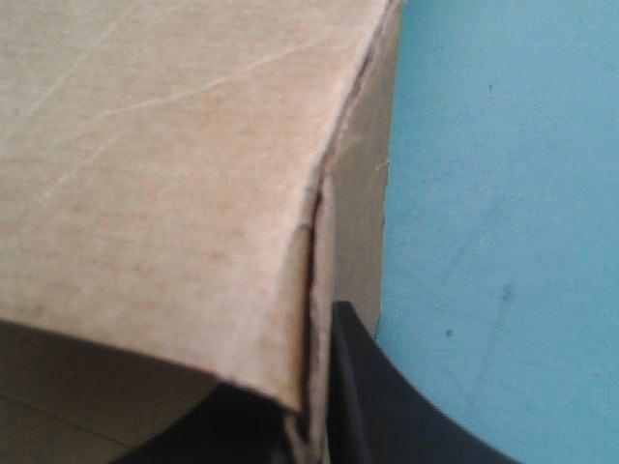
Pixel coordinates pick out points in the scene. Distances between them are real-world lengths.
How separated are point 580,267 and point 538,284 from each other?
2.5cm

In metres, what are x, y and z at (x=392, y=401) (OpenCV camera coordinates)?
(0.013, 0.030, 0.076)

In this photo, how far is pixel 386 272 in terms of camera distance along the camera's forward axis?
0.876ft

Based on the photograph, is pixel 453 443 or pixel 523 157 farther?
pixel 523 157

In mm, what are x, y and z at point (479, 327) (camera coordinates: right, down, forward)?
(87, 60, 246)

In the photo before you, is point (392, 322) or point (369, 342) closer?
point (369, 342)

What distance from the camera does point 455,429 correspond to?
6.9 centimetres

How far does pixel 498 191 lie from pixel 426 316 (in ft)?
0.289

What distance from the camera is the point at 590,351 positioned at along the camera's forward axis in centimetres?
23.4

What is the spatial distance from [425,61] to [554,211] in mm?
137

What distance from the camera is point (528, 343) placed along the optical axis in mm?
239

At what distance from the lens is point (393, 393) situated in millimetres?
78

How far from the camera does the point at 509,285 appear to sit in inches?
10.01

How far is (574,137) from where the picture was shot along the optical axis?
29.1 centimetres

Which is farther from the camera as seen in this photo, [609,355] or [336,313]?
[609,355]

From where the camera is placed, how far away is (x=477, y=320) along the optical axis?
248 millimetres

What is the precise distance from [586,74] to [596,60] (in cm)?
1.5

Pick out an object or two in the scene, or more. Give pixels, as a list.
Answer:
- box (175,174)
